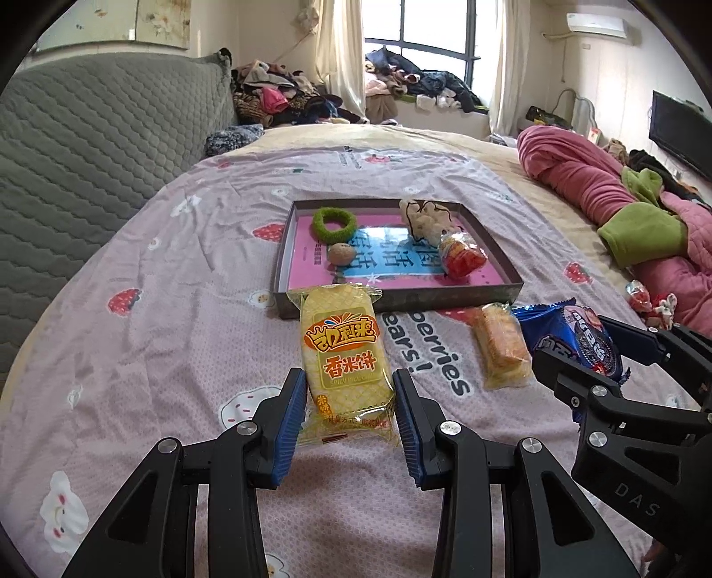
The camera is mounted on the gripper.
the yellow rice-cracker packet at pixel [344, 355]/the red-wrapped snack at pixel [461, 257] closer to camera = The yellow rice-cracker packet
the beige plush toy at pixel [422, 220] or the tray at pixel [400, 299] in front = The tray
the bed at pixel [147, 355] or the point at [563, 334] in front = The point at [563, 334]
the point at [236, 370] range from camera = 24 cm
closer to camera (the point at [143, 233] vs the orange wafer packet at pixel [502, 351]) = The orange wafer packet at pixel [502, 351]
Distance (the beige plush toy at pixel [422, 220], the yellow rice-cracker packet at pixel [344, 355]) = 30 cm
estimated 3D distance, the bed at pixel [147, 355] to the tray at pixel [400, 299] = 29 cm
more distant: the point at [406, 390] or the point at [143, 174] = The point at [143, 174]
